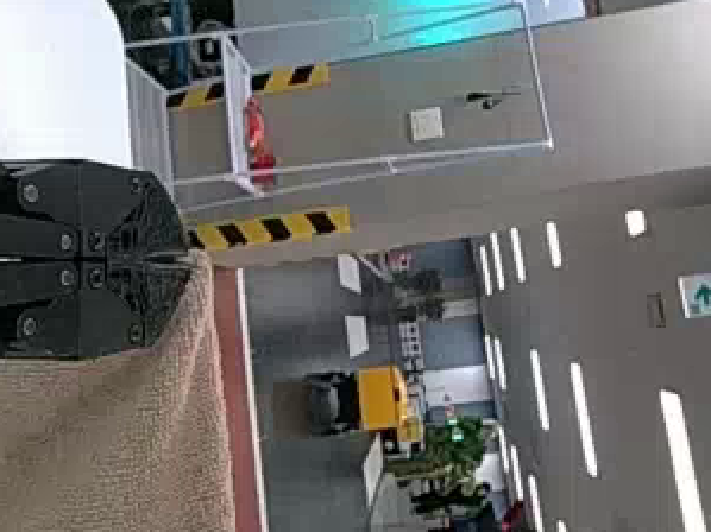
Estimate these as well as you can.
Looking at the point at column 319, row 276 and the point at column 272, row 293, the camera sits closer to the point at column 272, row 293.
Seen from the camera, the point at column 443, row 62 lies at a depth of 2.1 metres.
The extra depth of the point at column 312, row 433 over the point at column 291, row 473 is 0.7 metres.
Checking the point at column 51, row 77 against the point at column 241, row 3, the one with less depth is the point at column 51, row 77.
The point at column 51, row 77 and the point at column 312, row 433 are 4.2 metres apart.
